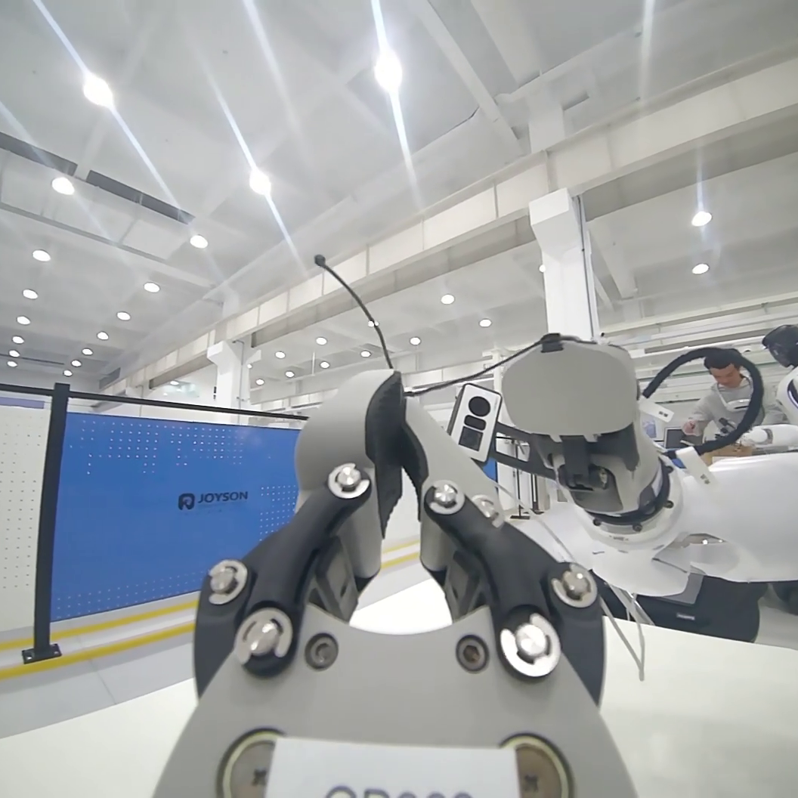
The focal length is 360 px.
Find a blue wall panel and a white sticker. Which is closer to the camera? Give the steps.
Blue wall panel: at (131, 483), depth ≈ 170.2 cm
White sticker: at (392, 777), depth ≈ 4.4 cm
Compare the depths: 4.4 < 170.2
Closer to the camera: white sticker
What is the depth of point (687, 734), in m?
0.296
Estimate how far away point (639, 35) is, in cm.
260.4
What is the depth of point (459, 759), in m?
0.046
